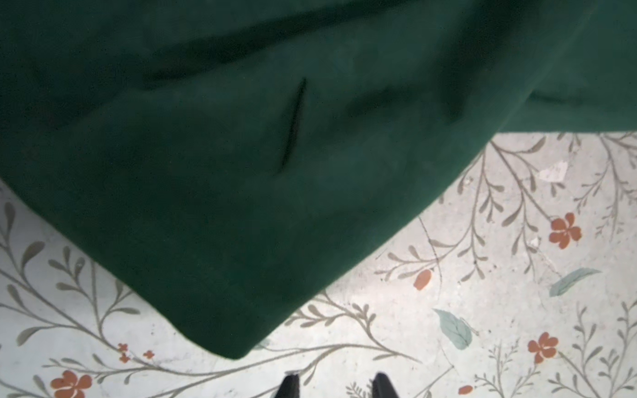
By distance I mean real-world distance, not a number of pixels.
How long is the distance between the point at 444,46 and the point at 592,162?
0.331 feet

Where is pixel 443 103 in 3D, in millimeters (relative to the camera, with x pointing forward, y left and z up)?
(114, -47, 33)

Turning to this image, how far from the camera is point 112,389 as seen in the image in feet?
0.465

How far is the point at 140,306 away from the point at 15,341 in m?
0.052

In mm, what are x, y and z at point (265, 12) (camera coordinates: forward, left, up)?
(113, 18, 61)

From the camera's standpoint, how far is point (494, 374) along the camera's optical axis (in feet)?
0.535

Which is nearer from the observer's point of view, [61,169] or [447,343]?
[61,169]

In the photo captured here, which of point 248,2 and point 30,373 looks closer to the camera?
point 248,2

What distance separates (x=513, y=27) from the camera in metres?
0.107

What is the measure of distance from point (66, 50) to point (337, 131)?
96 mm

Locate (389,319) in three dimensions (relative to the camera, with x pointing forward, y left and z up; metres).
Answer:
(0.150, -0.036, -0.056)

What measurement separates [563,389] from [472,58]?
0.615 feet

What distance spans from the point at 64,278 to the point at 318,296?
0.348 ft

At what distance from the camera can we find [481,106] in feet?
0.363

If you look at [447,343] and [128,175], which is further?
[447,343]

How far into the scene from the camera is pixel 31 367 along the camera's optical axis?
136 millimetres

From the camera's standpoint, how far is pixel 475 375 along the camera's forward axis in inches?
6.36

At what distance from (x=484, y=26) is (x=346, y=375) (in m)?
0.155

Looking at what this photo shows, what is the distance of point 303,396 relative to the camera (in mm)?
152

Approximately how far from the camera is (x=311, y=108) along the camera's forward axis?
0.113 metres

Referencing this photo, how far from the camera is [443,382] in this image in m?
0.160
